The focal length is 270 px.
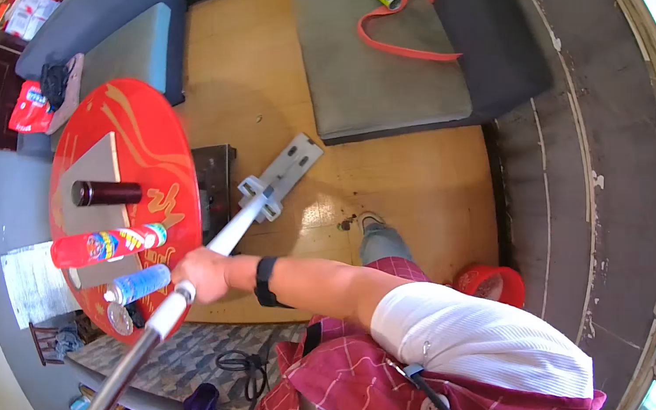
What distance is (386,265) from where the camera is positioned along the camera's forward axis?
0.597m

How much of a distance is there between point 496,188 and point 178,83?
1713 mm

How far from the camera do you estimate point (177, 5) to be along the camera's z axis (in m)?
1.124

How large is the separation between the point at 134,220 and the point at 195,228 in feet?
0.748

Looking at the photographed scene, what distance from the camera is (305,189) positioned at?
1212mm

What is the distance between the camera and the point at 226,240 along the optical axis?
56.1cm

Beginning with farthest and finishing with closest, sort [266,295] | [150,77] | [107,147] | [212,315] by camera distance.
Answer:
[212,315]
[150,77]
[107,147]
[266,295]

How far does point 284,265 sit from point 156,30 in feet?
4.597

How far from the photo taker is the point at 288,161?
3.842ft

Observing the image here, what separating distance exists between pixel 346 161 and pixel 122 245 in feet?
3.068

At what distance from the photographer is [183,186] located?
24.37 inches

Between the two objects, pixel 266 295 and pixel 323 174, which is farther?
pixel 323 174

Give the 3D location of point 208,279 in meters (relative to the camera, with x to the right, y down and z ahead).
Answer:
(-0.181, 0.115, 0.372)

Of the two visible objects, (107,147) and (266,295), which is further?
(107,147)

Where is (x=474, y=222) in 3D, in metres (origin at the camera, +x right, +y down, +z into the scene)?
(0.683, 0.085, 1.120)

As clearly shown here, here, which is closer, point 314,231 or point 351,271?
point 351,271

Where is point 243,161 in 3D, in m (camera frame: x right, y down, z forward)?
(-0.419, -0.215, 1.276)

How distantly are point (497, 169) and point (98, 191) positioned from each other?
1.562 metres

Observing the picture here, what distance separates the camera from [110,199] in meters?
0.636

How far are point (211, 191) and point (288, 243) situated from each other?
1.411ft

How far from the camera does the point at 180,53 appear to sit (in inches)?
48.05

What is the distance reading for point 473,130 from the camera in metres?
1.080

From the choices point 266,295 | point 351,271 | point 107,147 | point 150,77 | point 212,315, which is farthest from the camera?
point 212,315
